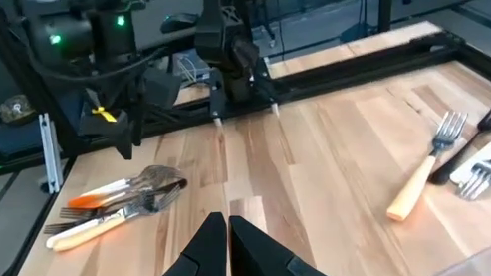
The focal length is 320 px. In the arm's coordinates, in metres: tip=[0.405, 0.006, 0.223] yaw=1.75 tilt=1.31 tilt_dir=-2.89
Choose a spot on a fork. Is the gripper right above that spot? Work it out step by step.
Fork: pixel (489, 170)
Going straight down, the gripper lands: below the image
Offset right in the image ~ 0.256 m
Offset up in the image ~ 0.205 m
Image right, in the arm's axes = (cos(yaw), sin(yaw)) = (cos(1.75), sin(1.75)) = (-0.178, 0.984)
Image up, in the arm's axes = (-sin(yaw), cos(yaw)) = (-0.984, -0.178)
Move = offset right * image right + offset up * image up = 0.256 * (-0.178, 0.984) + 0.205 * (-0.984, -0.178) = (-0.247, 0.215) m
Goal = tip + move = (0.405, 0.006) + (-0.247, 0.215) = (0.158, 0.221) m
Length of the move = sqrt((-0.247)**2 + 0.215**2) = 0.327 m
Lined up (within 0.02 m)? 0.327 >= 0.02, so no
